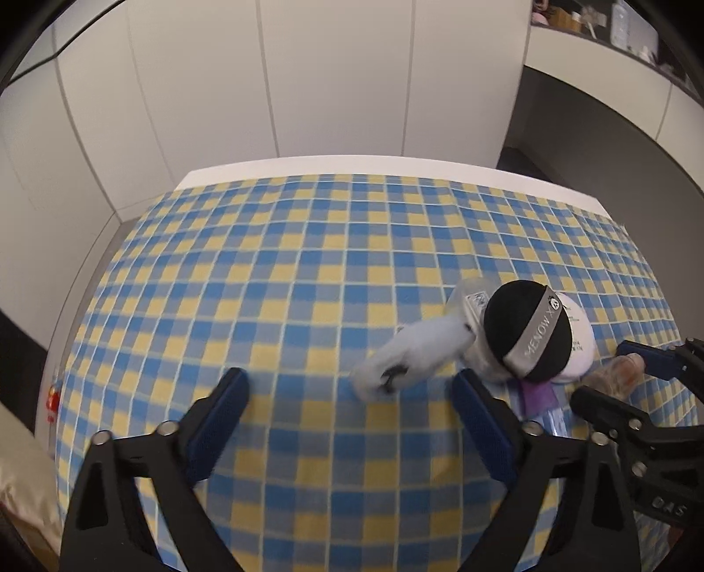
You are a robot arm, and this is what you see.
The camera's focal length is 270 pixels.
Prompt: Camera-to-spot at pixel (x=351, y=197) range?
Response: Around 20.3 cm.

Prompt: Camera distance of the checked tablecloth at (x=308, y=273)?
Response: 15.9 cm or so.

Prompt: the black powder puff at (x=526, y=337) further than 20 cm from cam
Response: no

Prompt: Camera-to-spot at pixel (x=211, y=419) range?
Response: Its depth is about 7.5 cm.

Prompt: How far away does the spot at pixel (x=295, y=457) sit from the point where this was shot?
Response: Somewhere near 10.2 cm.

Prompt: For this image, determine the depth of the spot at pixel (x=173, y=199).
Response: Looks like 21.9 cm.

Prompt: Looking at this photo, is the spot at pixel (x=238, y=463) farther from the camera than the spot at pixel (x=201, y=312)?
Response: no

